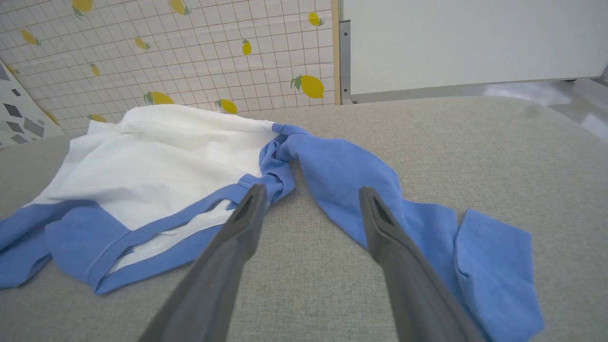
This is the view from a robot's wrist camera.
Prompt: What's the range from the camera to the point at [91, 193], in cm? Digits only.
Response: 24

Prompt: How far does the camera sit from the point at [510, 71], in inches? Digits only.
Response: 37

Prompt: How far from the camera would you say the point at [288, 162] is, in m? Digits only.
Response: 0.25

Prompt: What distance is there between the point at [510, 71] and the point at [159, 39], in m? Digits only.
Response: 1.36

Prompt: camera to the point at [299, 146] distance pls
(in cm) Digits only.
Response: 20

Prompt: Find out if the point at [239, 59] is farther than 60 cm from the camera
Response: Yes

